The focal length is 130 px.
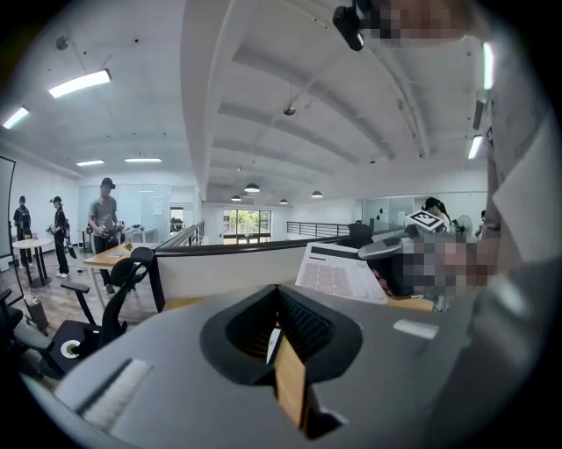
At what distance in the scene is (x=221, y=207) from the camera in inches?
265.92

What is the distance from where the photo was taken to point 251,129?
3.510 m

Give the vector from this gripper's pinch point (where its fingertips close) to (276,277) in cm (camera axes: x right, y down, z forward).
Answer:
(-2.5, 31.0, 73.2)

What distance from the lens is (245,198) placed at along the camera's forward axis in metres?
7.168

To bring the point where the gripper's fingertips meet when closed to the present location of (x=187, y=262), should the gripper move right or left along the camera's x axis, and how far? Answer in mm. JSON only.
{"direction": "left", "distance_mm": 484}

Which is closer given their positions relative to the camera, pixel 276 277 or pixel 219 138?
pixel 276 277

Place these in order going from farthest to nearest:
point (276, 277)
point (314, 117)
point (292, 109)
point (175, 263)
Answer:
point (314, 117)
point (292, 109)
point (276, 277)
point (175, 263)

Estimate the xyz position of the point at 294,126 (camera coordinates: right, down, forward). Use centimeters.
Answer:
(48.4, -295.8, 350.2)

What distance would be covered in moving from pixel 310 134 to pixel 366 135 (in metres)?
1.771

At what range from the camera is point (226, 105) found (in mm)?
2521

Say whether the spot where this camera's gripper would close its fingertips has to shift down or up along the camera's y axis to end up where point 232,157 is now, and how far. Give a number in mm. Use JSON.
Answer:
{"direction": "up", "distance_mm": 2760}

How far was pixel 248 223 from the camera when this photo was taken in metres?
7.164

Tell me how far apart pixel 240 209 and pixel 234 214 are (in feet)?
1.329

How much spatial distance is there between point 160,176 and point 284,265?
6.378 m

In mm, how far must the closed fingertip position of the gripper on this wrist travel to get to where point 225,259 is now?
675

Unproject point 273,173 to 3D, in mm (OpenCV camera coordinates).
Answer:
(-260, -2487, 6311)

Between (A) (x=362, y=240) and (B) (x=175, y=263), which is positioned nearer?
(B) (x=175, y=263)

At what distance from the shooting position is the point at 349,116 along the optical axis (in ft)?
8.376

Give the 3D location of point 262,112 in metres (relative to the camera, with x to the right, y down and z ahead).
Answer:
(-0.419, -2.950, 2.902)

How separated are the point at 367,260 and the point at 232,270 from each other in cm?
68.8

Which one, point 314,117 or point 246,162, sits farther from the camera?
point 246,162

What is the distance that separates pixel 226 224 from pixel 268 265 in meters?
6.600

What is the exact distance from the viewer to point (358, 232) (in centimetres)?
119.0

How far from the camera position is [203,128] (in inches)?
47.38

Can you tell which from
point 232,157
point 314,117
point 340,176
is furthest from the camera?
point 340,176

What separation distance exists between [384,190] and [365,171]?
1.280 metres

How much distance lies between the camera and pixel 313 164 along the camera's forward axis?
590.3 cm
